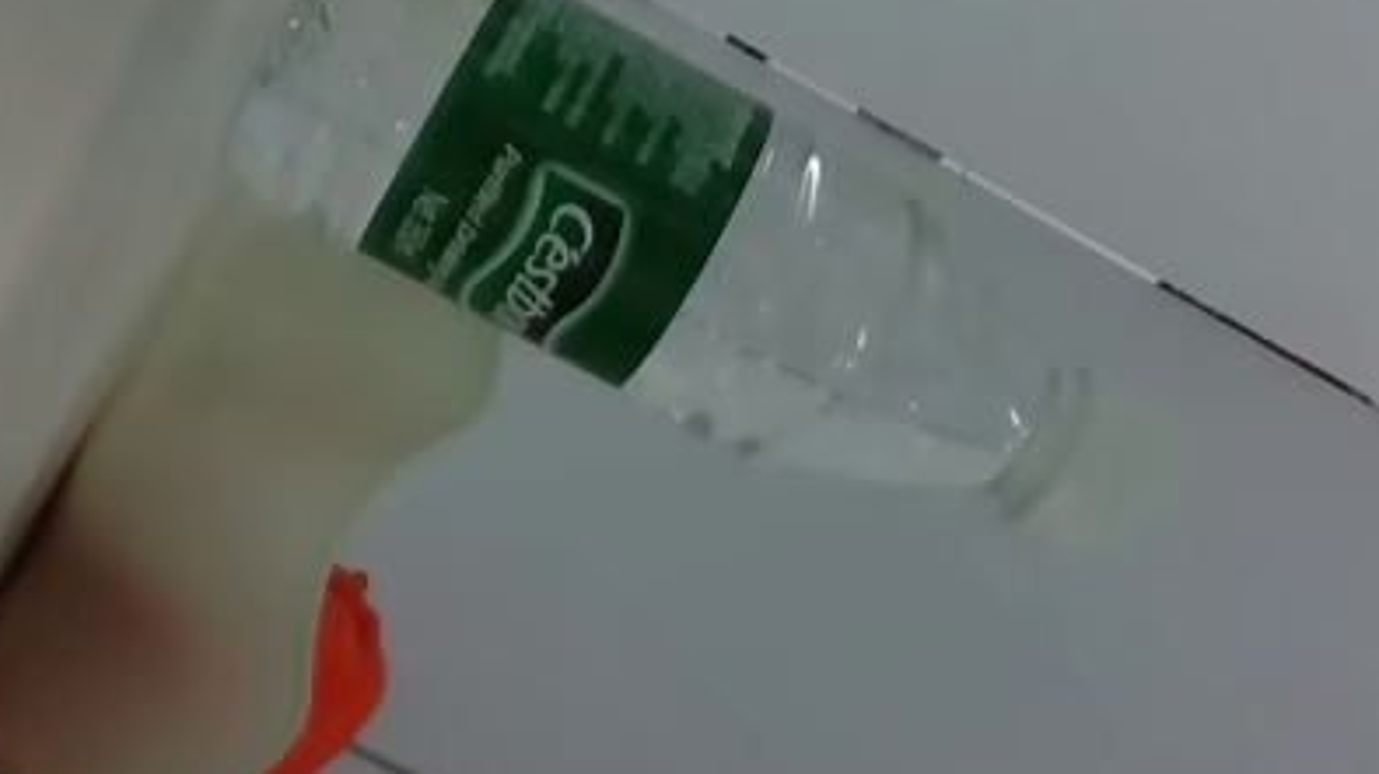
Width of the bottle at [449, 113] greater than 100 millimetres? No.
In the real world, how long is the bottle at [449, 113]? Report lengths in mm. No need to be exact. 159
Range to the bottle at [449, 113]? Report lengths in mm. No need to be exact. 350
